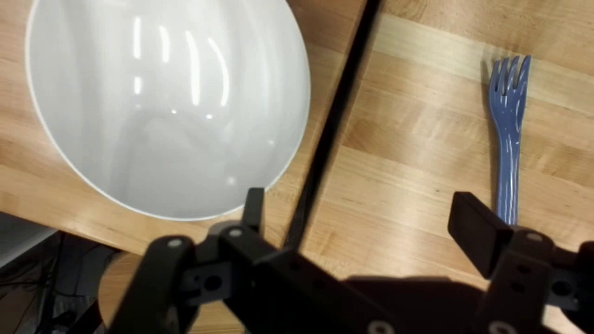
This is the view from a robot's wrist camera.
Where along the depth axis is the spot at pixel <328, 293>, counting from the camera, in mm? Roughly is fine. Estimated at 82 mm.
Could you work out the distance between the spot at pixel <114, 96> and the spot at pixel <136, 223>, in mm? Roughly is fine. Roughly 138 mm in a straight line.
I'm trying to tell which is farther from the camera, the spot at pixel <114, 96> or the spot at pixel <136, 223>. the spot at pixel <136, 223>
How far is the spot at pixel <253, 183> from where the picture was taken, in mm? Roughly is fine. It's about 234 mm away.
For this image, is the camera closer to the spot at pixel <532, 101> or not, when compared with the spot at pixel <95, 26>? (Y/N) N
